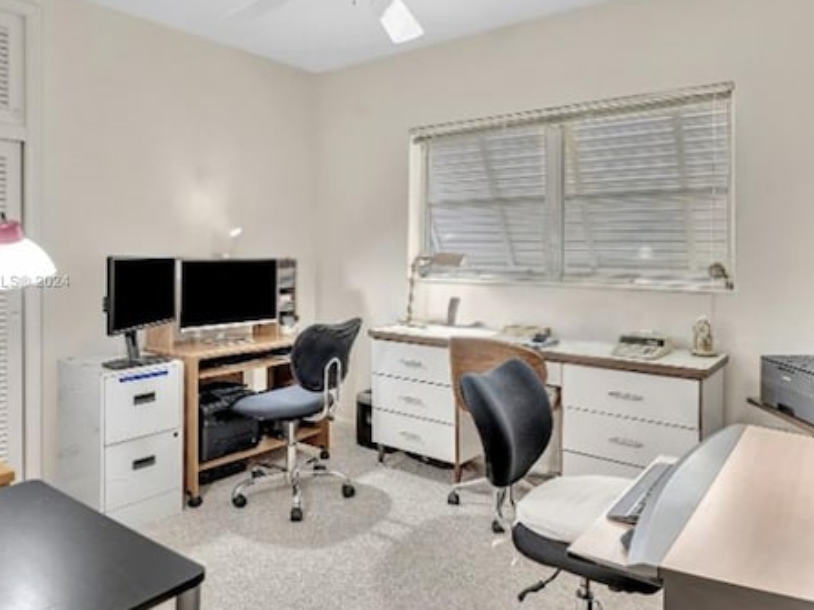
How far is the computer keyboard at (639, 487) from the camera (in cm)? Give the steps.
Edges: (664, 456), (617, 523)
Real size ≈ 20.3 cm
Size in pixels = √((664 − 617)² + (523 − 456)²) = 82 px
Focal length ≈ 600 px
Depth = focal length × real size ÷ size in pixels = 600 × 20.3 ÷ 82 = 148.5 cm
